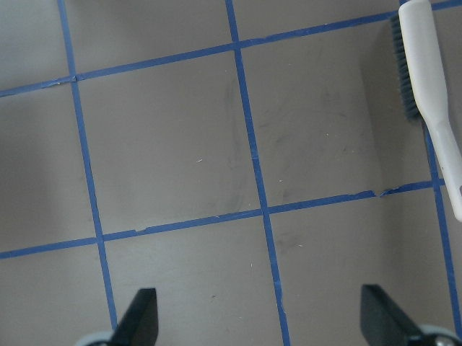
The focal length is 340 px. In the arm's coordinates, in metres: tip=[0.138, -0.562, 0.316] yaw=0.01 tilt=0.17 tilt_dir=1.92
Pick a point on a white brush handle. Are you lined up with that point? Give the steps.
White brush handle: pixel (448, 153)
Spot straight below the gripper: (256, 226)
Gap right in the picture: about 0.230 m
Gap up in the picture: about 0.090 m
Picture right, in the arm's axes = (cos(yaw), sin(yaw)) = (cos(0.01), sin(0.01)) = (1.000, 0.010)
Picture up, in the arm's axes = (-sin(yaw), cos(yaw)) = (-0.010, 1.000)
Move = gap right * picture right + gap up * picture up = 0.230 * (1.000, 0.010) + 0.090 * (-0.010, 1.000) = (0.229, 0.092) m
Goal = tip + move = (0.138, -0.562) + (0.229, 0.092) = (0.367, -0.470) m
Length of the move = sqrt(0.229^2 + 0.092^2) = 0.247 m
Lined up (within 0.02 m)? 0.247 >= 0.02, so no
